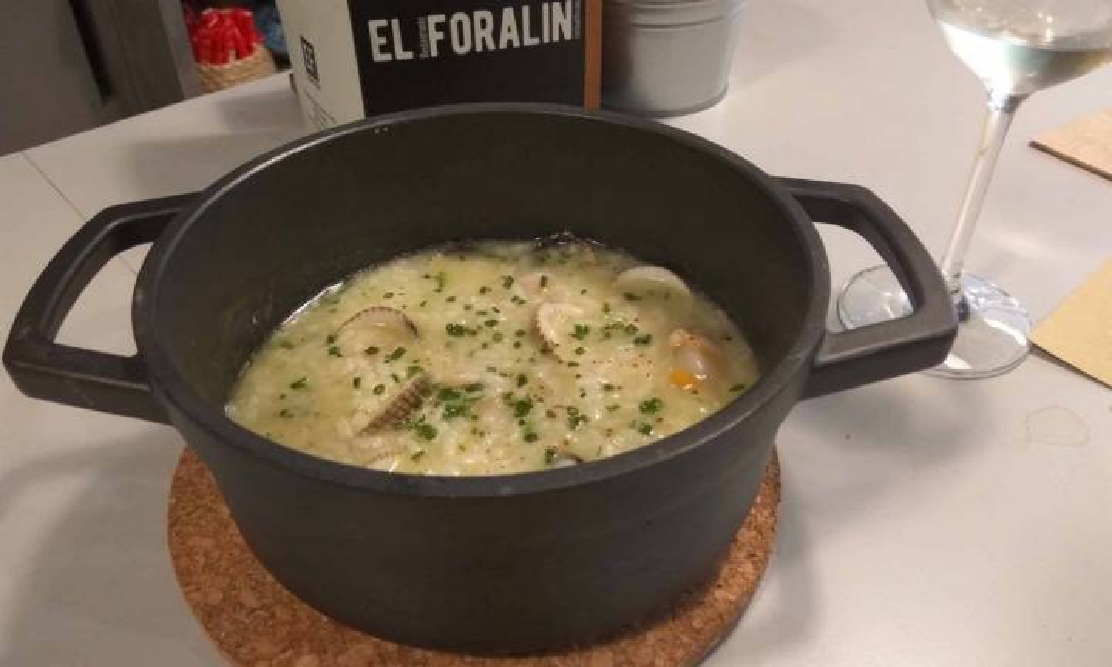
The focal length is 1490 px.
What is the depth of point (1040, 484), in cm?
53.0
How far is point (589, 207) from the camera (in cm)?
57.2
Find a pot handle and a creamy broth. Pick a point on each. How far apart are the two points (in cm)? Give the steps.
Pot handle: pixel (911, 275), depth ≈ 46.3 cm
Creamy broth: pixel (491, 362), depth ≈ 53.8 cm
Offset across the image ≈ 13.7 cm
Depth offset = 53.8 - 46.3 = 7.5 cm
Straight-line distance = sqrt(offset across the image^2 + depth offset^2) = sqrt(13.7^2 + 7.5^2) = 15.6 cm
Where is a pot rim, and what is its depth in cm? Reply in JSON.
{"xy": [473, 485], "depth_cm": 39.7}
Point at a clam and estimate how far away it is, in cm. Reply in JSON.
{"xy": [376, 329], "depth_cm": 54.6}
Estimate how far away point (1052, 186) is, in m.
0.67
